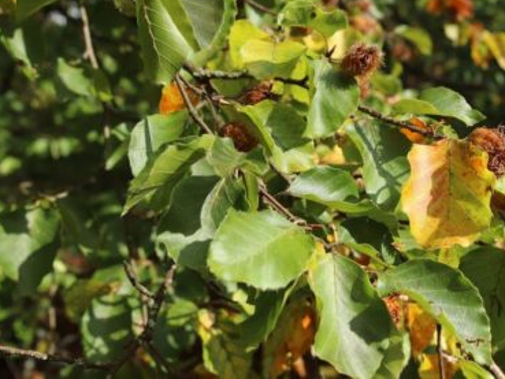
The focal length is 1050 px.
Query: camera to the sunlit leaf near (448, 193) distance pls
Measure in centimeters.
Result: Roughly 61.8 cm from the viewpoint.
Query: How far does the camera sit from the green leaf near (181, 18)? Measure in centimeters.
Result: The camera is 63.1 cm from the green leaf near (181, 18).
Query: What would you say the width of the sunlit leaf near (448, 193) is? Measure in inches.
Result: I'd estimate 2.0 in.
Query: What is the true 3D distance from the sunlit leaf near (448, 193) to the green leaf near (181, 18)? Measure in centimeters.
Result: It's about 19.0 cm.
